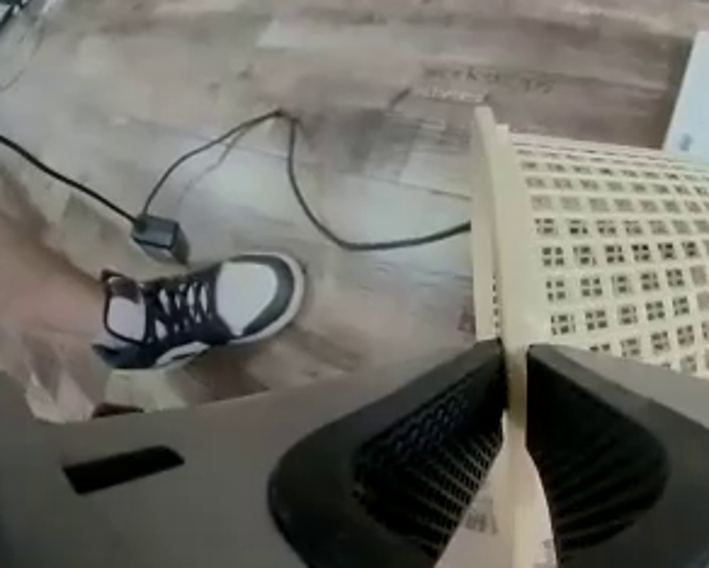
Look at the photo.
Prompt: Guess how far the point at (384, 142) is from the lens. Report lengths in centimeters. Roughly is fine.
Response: 47 centimeters

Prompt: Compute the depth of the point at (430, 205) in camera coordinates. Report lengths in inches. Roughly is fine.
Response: 17 inches

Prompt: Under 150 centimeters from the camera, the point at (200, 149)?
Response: yes

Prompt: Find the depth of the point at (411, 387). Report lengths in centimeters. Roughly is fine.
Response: 9 centimeters

